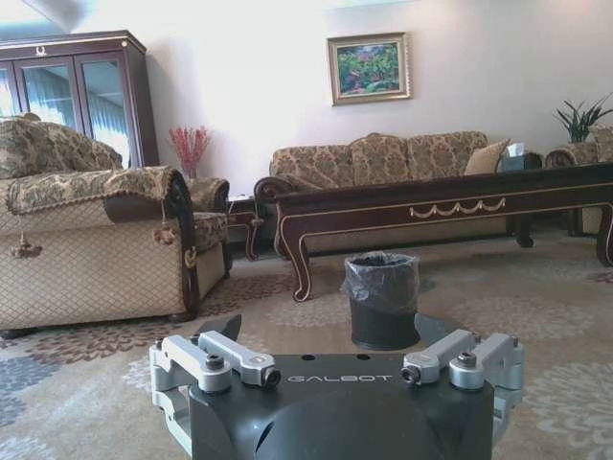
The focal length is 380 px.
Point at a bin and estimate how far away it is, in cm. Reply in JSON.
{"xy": [382, 298], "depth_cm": 112.8}
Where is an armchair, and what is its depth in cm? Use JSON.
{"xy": [97, 241], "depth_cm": 152.1}
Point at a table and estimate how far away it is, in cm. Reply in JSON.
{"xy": [450, 203], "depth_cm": 174.5}
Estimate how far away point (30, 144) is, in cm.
156.5
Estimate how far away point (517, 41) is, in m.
3.717
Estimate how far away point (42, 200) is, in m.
1.395
